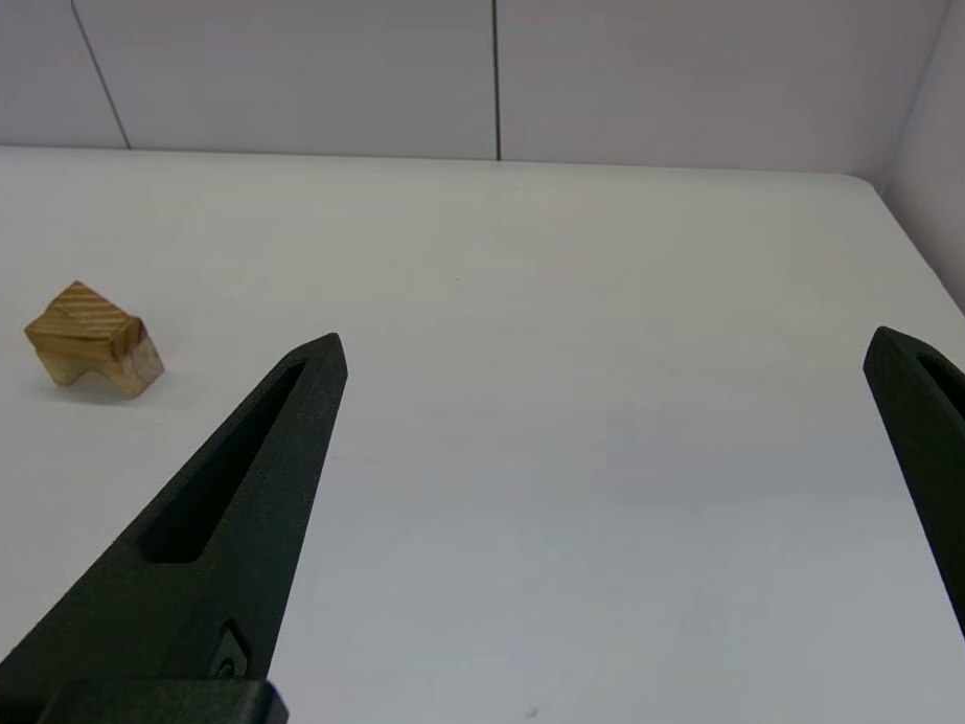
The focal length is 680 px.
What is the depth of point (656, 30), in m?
0.60
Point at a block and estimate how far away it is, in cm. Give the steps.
Position in the image: (86, 336)
Endpoints: (49, 303), (139, 393)
Apparent span = √((139 − 49)² + (393 − 303)²) = 127 px
Real span ≈ 7.5 cm
Distance = focal length × real span / apparent span = 680 × 7.5 / 127 = 40.2 cm
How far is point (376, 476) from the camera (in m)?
0.36
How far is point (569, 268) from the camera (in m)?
0.54
